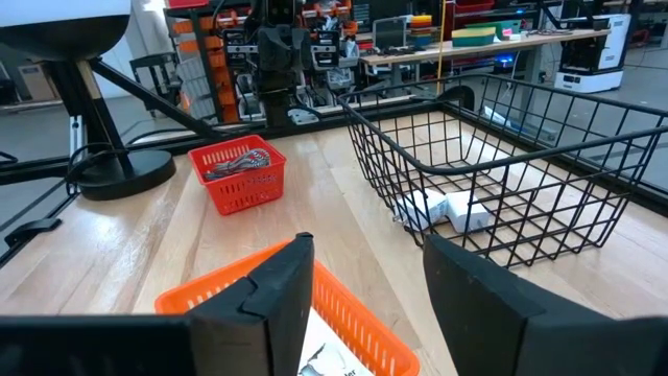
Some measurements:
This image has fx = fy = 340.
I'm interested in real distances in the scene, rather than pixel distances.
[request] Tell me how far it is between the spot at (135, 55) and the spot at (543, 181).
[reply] 16.0 feet
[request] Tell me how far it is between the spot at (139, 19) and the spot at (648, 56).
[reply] 18.6 feet
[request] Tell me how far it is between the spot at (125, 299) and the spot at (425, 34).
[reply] 8.3 feet
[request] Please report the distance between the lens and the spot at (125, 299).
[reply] 1.1 feet
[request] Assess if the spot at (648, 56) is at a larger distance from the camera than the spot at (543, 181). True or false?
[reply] True
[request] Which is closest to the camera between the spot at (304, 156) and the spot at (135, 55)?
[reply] The spot at (304, 156)
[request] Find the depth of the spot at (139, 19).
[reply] 13.1 feet
